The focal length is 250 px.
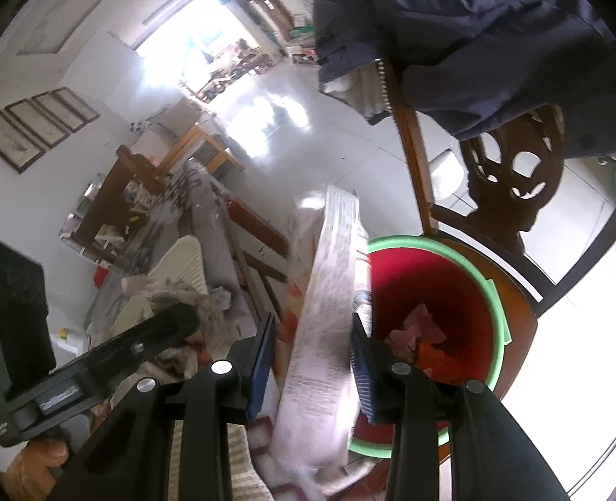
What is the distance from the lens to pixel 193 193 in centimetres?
51.4

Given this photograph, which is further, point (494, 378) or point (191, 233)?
point (191, 233)

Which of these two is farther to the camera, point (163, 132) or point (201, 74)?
point (201, 74)

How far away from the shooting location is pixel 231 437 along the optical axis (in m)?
0.193

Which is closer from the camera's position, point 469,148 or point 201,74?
point 469,148

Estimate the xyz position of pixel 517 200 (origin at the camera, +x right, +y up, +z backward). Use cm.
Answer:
(30.6, 7.7, -27.0)

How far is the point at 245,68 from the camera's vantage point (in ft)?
12.561

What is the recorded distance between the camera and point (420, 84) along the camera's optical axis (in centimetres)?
24.1

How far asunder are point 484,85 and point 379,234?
3.151ft

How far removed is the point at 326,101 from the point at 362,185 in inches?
47.53

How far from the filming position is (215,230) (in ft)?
1.366

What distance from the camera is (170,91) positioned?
2679 millimetres

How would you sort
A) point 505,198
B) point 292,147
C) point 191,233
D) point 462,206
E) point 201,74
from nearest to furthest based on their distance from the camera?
1. point 505,198
2. point 191,233
3. point 462,206
4. point 292,147
5. point 201,74

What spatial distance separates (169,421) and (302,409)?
0.051 metres

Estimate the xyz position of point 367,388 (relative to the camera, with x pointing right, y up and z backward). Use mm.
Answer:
(20, -46, -74)

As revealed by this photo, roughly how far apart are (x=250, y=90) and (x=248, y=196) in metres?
2.859

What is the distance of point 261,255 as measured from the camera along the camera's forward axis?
140.0 cm

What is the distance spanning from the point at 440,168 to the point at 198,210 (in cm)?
49.4

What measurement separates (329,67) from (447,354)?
1.604ft

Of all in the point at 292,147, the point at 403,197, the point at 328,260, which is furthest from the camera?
the point at 292,147

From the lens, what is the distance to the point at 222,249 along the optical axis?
0.380 metres

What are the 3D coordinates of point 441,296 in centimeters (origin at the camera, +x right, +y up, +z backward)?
(19.7, -6.7, -33.3)

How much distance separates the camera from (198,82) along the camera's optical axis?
3.864m
